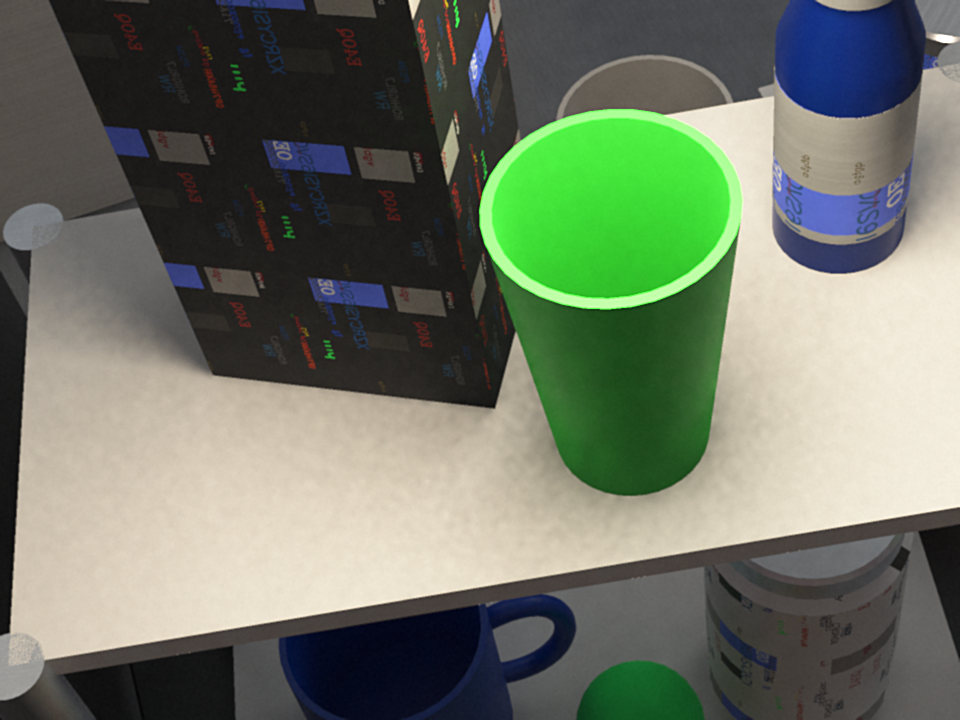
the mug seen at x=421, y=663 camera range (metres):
0.79
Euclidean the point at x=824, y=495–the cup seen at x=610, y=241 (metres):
0.10
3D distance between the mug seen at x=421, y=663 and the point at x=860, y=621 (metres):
0.23
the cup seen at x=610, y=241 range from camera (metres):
0.48
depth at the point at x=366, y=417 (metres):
0.53
